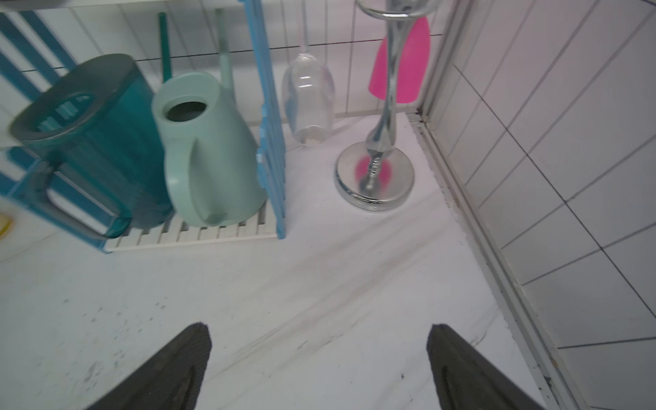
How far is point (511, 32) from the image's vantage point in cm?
33.5

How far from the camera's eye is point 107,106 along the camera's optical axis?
0.257 meters

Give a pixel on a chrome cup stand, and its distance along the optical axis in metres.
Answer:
[376,177], 0.406 metres

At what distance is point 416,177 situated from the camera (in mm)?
439

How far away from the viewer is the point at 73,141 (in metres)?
0.242

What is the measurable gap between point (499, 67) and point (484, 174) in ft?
0.525

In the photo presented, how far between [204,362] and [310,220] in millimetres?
302

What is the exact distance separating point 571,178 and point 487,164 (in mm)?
130

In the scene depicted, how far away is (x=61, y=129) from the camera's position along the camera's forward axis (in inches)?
9.25

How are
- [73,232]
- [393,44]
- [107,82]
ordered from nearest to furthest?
[393,44] → [107,82] → [73,232]

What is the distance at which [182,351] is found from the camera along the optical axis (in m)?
0.079

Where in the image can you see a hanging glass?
[308, 96]

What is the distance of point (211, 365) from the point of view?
28.4 cm

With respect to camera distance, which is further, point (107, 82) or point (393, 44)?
point (107, 82)

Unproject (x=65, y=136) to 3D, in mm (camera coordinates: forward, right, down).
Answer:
(234, -262, -65)

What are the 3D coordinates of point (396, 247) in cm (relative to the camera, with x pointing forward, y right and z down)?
(36.2, 11.8, 6.2)

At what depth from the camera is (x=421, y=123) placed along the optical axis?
54.2 cm

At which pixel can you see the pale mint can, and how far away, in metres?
(209, 149), 0.267 metres

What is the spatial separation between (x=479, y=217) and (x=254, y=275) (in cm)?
39.1

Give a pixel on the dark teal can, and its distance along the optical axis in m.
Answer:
(96, 141), 0.258 m

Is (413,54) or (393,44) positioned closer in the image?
(393,44)
